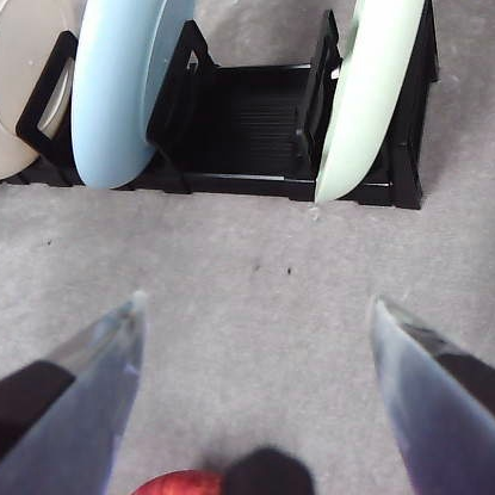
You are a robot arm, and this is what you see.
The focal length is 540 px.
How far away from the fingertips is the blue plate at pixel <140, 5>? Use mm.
218

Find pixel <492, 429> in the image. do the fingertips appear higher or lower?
higher

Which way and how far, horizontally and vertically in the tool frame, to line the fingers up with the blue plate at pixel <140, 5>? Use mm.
left 64, up 69

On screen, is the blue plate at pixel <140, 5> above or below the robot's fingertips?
above

